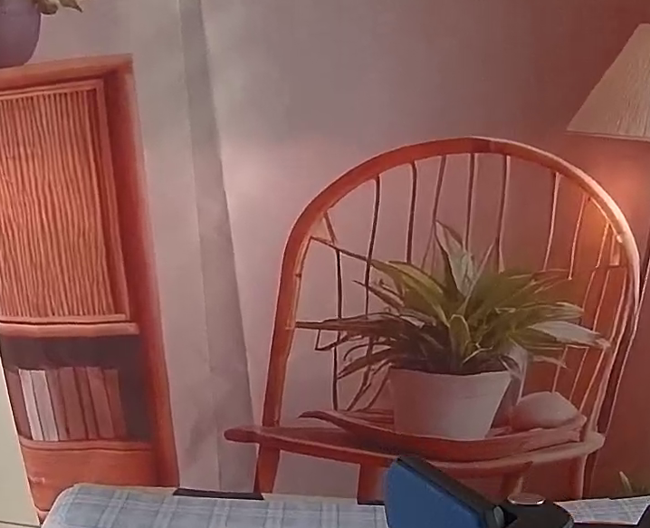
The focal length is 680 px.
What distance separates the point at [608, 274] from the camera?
Maybe 698 millimeters.
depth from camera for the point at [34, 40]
Its depth is about 611 millimeters.
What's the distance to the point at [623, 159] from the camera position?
Around 651 millimeters.
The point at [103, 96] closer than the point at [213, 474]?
Yes.
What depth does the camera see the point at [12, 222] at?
About 676 millimeters from the camera.
